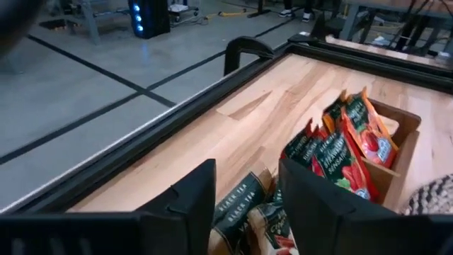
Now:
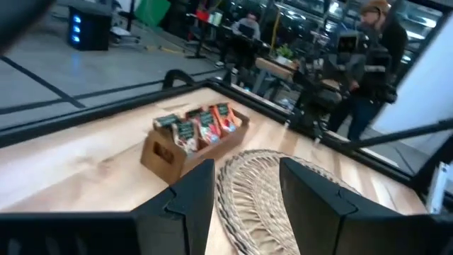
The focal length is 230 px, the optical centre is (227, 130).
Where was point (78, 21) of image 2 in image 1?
[138, 9]
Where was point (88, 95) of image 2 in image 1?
[160, 83]
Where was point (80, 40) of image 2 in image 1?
[143, 28]
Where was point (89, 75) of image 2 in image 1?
[157, 62]
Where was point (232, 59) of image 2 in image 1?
[300, 3]
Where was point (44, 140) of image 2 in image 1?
out of view
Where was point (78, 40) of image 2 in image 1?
[142, 29]
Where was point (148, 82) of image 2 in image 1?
[216, 54]
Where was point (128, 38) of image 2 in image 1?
[186, 13]
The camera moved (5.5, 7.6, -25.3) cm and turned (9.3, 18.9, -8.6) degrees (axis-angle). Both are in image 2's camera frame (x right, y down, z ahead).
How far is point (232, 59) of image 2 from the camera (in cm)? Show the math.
In image 1: (300, 3)
Lens distortion: small
With the camera's turn undone = (300, 3) rotated by (-9.3, -18.9, 8.6) degrees = (233, 59)
Disparity in x = 233 - 232 = 1 px, too small to triangulate
Depth by eye ≈ 420.0 cm
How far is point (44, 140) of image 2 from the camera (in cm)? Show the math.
In image 1: out of view, so can't triangulate
Depth by eye ≈ 33.3 cm
